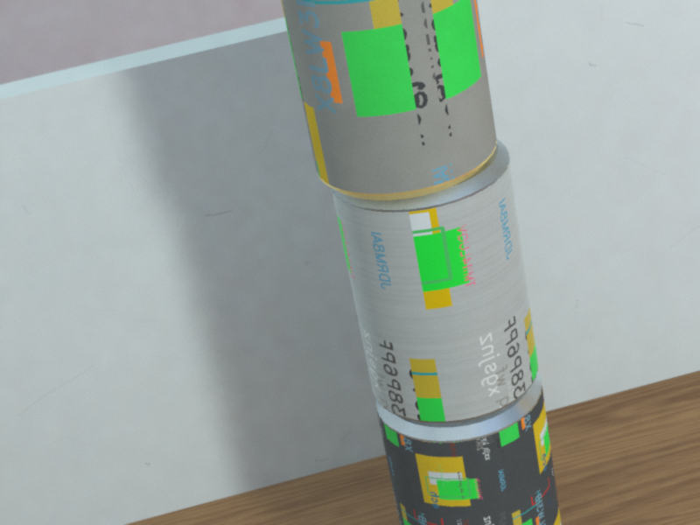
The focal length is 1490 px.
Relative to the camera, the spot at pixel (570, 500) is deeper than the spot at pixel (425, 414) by twelve centimetres.
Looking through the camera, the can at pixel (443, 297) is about sixty centimetres away.
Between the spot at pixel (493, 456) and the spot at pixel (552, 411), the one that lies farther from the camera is the spot at pixel (552, 411).
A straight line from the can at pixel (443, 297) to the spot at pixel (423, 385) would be four centimetres long.
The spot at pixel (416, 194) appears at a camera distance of fifty-seven centimetres.
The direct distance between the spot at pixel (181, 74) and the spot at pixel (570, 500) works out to twenty-nine centimetres.
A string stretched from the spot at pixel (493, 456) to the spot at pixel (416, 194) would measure thirteen centimetres.
